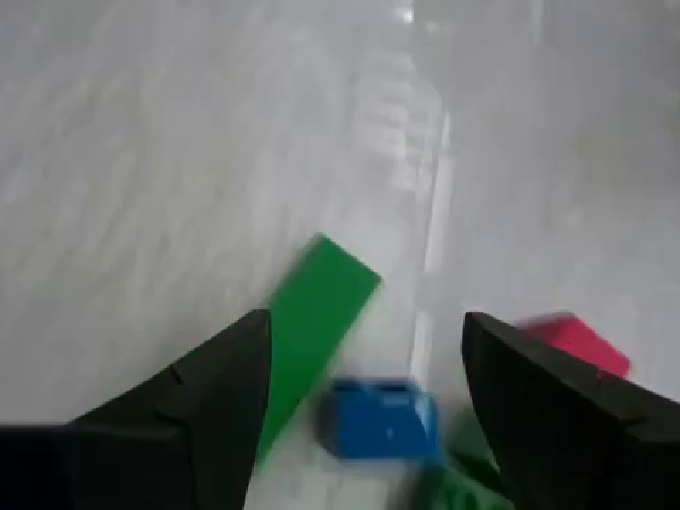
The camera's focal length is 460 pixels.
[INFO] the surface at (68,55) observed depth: 18.3 cm
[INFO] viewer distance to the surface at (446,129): 21.0 cm
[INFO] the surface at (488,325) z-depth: 9.8 cm
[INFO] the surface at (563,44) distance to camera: 23.9 cm
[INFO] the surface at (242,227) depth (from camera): 17.9 cm
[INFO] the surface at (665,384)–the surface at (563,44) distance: 17.0 cm
